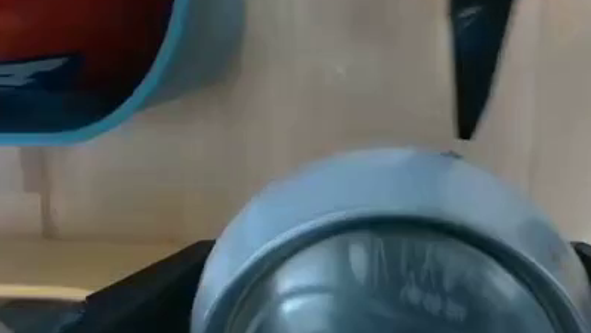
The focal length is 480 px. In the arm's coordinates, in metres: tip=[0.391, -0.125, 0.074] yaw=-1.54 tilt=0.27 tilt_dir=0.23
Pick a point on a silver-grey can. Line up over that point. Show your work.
Silver-grey can: at (393, 313)
Spot straight below the gripper: (394, 261)
Gap right in the image ≈ -0.002 m
Gap up in the image ≈ 0.001 m
Image right, in the arm's axes = (cos(yaw), sin(yaw)) = (cos(-1.54), sin(-1.54)) = (0.031, -1.000)
Image up, in the arm's axes = (-sin(yaw), cos(yaw)) = (1.000, 0.031)
Move = gap right × image right + gap up × image up = -0.002 × (0.031, -1.000) + 0.001 × (1.000, 0.031) = (0.001, 0.002) m
New position = tip + move = (0.391, -0.125) + (0.001, 0.002) = (0.392, -0.123) m
Distance to move = √(0.001² + 0.002²) = 0.002 m
Lined up before the move (within 0.02 m)? 0.002 < 0.02, so yes
